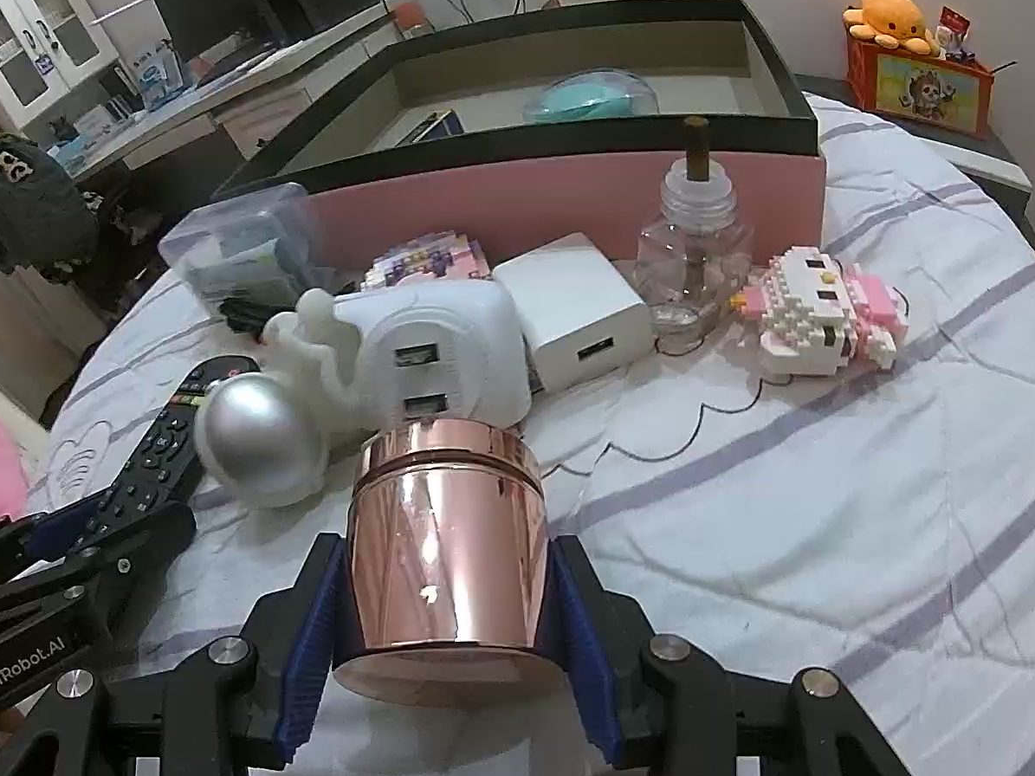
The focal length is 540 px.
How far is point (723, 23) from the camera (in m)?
0.248
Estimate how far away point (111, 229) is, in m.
1.483
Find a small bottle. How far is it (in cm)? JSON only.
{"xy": [692, 254], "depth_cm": 14.3}
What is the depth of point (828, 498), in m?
0.111
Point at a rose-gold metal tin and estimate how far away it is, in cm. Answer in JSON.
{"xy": [446, 516], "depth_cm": 9.7}
